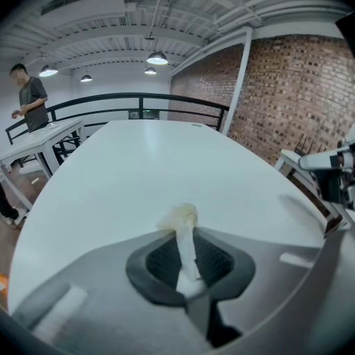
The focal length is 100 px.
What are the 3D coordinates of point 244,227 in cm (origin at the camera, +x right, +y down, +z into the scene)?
(8.8, 6.7, 11.5)

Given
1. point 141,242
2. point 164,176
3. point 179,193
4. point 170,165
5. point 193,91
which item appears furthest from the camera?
point 193,91

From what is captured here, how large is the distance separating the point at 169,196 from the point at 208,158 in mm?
157

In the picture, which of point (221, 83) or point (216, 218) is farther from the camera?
point (221, 83)

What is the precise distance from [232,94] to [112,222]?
230.7 cm

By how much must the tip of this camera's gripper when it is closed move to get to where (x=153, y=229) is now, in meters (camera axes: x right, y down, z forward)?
(-0.042, 0.010, 0.006)

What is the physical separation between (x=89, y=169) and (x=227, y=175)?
0.28 m

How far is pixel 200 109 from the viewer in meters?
2.40

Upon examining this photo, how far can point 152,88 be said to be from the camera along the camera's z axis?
4.02 meters

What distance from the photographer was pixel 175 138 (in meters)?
0.34

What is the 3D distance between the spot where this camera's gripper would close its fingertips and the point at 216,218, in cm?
4.0

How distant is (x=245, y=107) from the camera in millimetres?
1278

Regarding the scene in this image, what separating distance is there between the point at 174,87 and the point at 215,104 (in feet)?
12.37

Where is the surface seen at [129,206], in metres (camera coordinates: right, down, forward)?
(-0.062, 0.037, 0.127)

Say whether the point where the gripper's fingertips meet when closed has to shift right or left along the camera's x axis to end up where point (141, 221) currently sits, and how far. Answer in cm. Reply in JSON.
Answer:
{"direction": "left", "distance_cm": 5.5}

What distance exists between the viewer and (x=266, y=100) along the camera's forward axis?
0.94 metres

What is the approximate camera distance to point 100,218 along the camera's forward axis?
0.350 feet

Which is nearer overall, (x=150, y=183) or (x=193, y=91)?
(x=150, y=183)

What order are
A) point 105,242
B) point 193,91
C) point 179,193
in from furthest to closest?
point 193,91
point 179,193
point 105,242

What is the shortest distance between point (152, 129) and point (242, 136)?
5.456 feet

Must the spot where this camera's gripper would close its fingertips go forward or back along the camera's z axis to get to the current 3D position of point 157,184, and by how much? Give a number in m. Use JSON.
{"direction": "forward", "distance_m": 0.057}

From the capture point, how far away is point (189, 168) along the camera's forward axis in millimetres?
211

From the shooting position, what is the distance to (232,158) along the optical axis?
0.28 meters

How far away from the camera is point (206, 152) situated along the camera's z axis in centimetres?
28.4

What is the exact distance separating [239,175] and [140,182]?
0.20 meters

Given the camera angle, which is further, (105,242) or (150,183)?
(150,183)

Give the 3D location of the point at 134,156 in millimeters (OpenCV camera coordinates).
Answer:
(-97, -48, 225)
